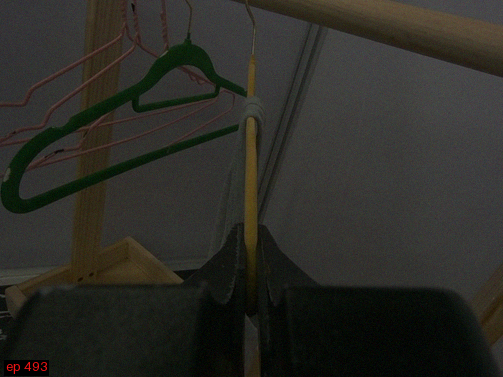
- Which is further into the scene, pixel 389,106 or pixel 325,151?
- Pixel 325,151
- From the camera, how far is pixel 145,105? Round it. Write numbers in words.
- Thirty-three centimetres
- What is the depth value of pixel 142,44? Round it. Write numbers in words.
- Fifty-one centimetres
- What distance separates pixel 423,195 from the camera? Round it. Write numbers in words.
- Forty-one centimetres
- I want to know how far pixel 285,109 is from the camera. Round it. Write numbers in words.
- Sixty-seven centimetres
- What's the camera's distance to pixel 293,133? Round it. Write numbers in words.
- Sixty-eight centimetres
